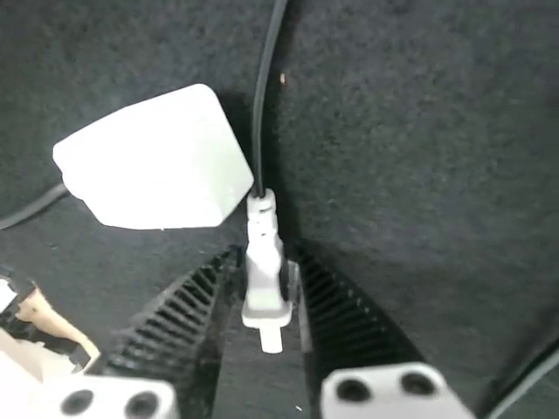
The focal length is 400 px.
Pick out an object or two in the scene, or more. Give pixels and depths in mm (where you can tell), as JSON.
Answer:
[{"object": "smooth white outlet block", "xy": [153, 161], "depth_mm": 95}, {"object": "black cord", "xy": [264, 77]}]

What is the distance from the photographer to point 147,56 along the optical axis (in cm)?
10.2

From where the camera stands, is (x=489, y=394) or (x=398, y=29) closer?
(x=398, y=29)

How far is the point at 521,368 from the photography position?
5.24 inches

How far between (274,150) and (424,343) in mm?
85

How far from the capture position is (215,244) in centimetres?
13.9

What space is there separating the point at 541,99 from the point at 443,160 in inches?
0.93

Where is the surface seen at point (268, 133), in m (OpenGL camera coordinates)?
(-0.002, 0.019, -0.106)

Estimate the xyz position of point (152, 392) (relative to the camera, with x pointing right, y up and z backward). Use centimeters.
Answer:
(-2.3, -3.5, -7.4)

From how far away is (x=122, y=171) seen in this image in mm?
101

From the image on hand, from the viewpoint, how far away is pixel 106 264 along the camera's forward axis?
160 mm

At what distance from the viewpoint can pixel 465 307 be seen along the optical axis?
123 mm

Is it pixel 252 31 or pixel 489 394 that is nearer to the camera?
pixel 252 31

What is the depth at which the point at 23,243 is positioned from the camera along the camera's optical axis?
164mm

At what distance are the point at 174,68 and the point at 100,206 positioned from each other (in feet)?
0.141

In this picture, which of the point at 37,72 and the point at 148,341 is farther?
the point at 37,72

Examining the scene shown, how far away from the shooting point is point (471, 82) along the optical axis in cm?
8.7

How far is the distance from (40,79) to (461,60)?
4.35 inches
